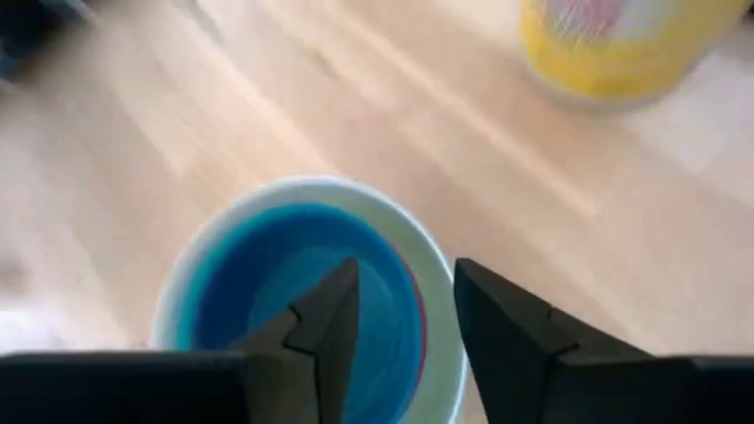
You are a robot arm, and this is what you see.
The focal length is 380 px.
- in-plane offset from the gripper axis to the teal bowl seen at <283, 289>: 5.9 cm left / 5.3 cm down
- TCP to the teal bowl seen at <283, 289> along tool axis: 7.7 cm
